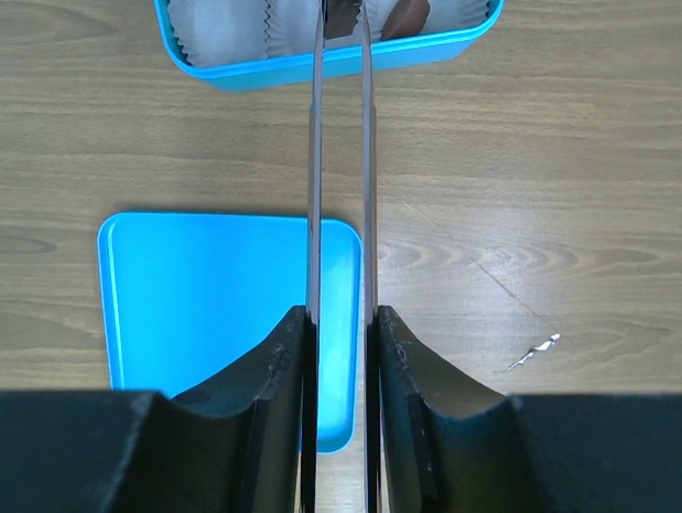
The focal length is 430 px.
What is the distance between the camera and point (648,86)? ~0.287 m
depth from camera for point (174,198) ~0.306 m
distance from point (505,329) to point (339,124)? ~0.196 m
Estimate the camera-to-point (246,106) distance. ~0.292 m
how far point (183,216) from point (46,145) ~0.104 m
